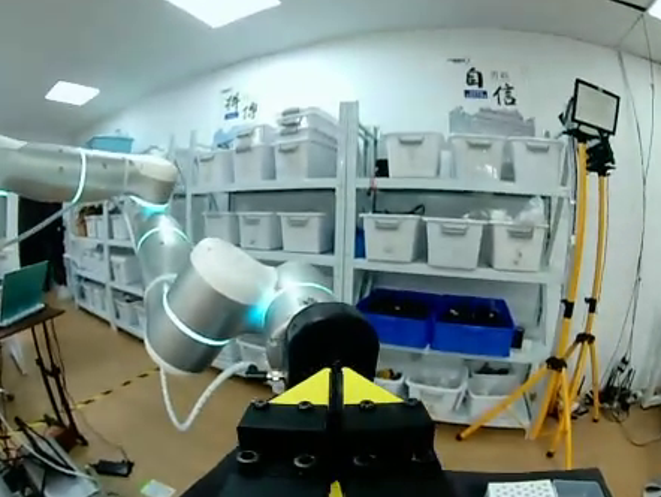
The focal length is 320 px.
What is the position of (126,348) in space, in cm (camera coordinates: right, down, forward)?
(-190.1, 90.5, 237.8)

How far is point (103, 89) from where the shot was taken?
8.486 feet

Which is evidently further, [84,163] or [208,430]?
[208,430]

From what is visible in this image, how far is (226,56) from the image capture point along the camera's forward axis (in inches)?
94.33

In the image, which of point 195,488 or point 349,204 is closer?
point 195,488

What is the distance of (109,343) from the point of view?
94.43 inches

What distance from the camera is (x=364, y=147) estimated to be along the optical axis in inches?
74.18

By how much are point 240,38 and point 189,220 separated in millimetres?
1556

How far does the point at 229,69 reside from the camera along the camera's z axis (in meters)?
2.55

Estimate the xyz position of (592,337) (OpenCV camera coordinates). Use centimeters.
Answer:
(140.7, 46.9, 120.6)

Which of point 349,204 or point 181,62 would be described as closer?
point 349,204

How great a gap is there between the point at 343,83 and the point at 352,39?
0.41 m

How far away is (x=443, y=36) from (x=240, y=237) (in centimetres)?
205.9

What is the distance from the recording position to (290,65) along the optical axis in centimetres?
229.9

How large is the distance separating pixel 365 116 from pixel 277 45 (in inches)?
42.52

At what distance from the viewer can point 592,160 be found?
1.20m

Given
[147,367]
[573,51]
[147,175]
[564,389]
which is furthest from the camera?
[147,367]

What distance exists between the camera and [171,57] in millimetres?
2271

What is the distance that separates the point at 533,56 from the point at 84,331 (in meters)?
4.79

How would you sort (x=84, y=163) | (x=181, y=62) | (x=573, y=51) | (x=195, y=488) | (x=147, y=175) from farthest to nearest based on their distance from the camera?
(x=181, y=62) > (x=573, y=51) > (x=147, y=175) > (x=84, y=163) > (x=195, y=488)

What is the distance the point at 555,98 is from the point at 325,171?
168.6 centimetres

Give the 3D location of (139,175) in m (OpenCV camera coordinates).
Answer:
(-0.379, -0.146, 0.534)

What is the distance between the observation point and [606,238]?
4.867ft
